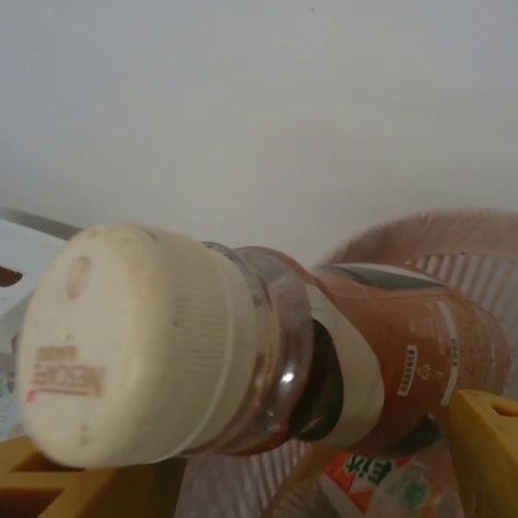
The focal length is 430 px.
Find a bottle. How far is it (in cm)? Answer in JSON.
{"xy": [169, 344], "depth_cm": 5.2}
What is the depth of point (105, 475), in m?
0.06
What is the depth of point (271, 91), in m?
0.32
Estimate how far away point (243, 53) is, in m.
0.31
